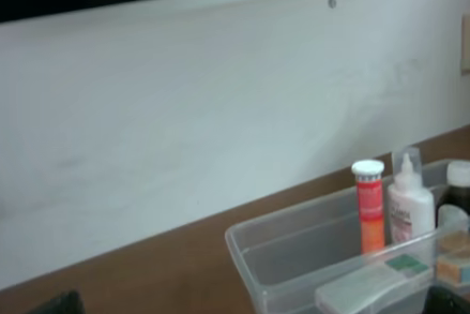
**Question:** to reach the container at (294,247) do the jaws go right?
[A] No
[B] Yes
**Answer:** B

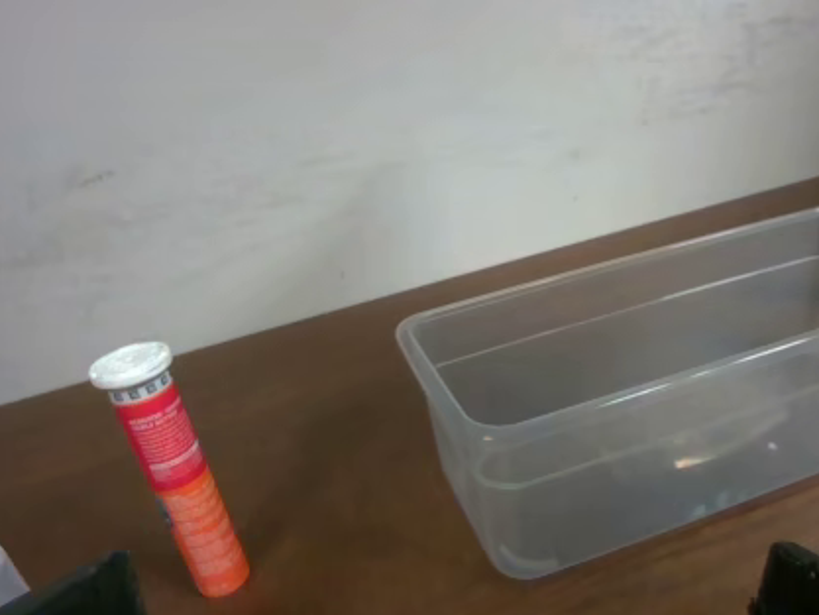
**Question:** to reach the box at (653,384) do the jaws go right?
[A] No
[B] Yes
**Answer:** B

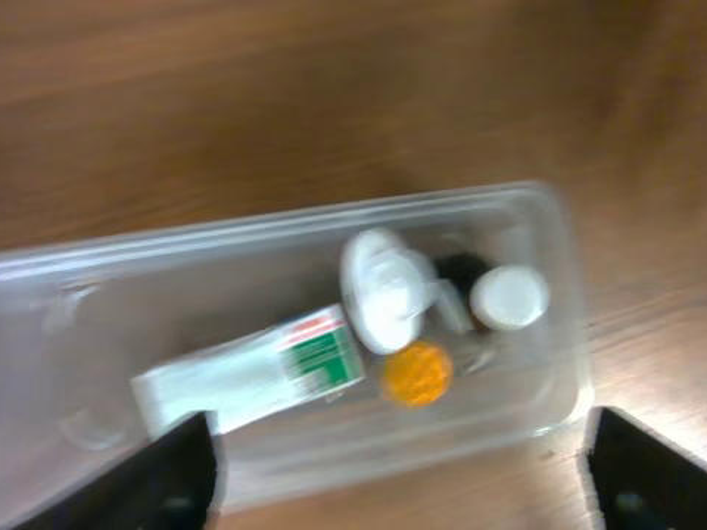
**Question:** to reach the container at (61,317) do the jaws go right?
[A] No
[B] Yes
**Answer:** A

